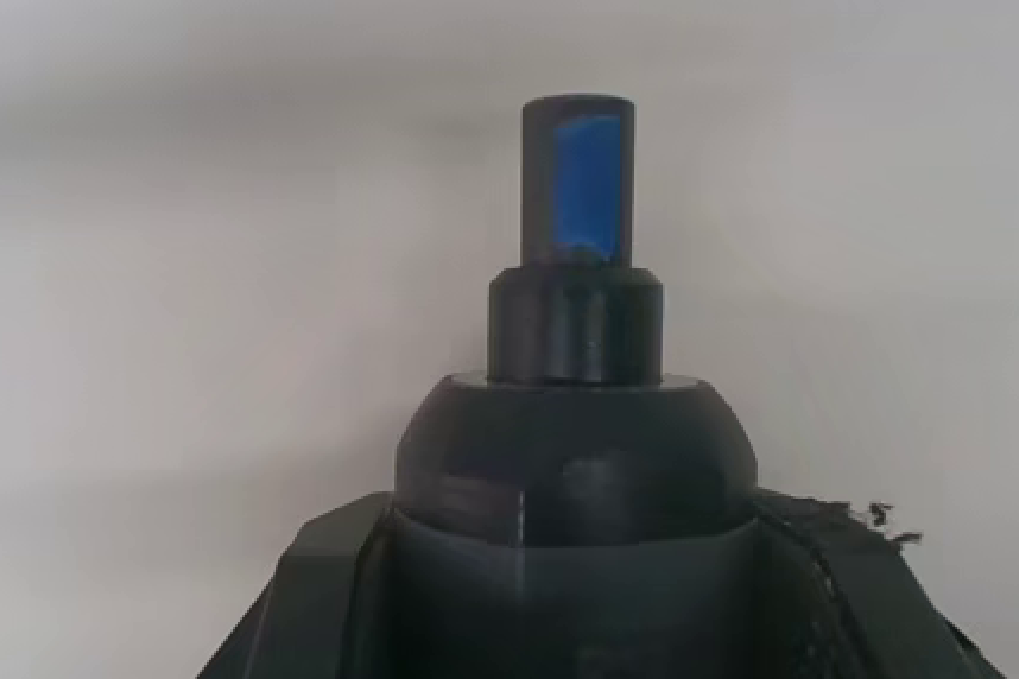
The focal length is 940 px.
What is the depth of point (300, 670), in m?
0.067
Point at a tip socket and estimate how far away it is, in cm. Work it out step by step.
Position in the image: (576, 195)
Edge pixels: (577, 96), (577, 264)
Size in the image = 264 - 96 = 168 px
Real size ~ 1.4 cm
Depth = focal length * real size / size in the image = 940 * 1.4 / 168 = 7.8 cm
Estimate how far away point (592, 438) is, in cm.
7.7
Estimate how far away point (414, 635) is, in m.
0.084
